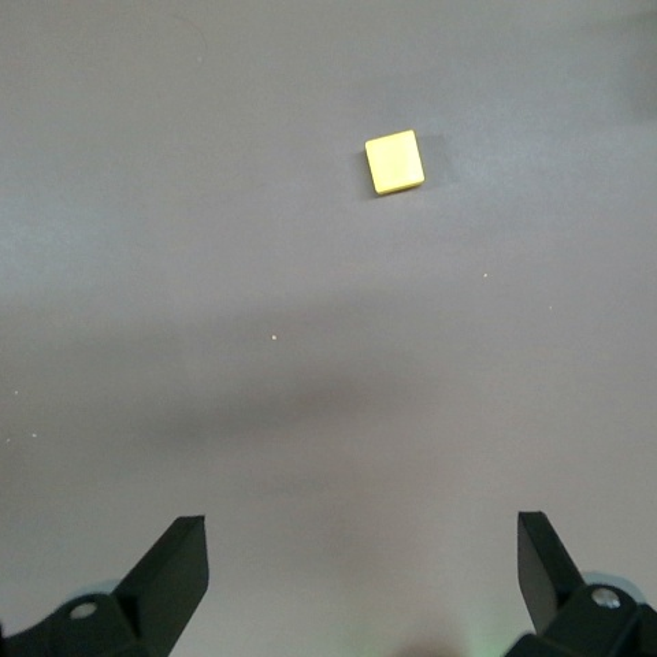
Question: What distance along the pointing axis separates the jaws from the block at pixel (394,162)?
1. 81 centimetres 2. 176 centimetres 3. 17 centimetres 4. 38 centimetres
Answer: 4

Question: What lateral and vertical jog brings the TCP onto the line toward the block at pixel (394,162)?
1. right by 1 centimetre, then down by 18 centimetres 2. right by 1 centimetre, then up by 18 centimetres
Answer: 2

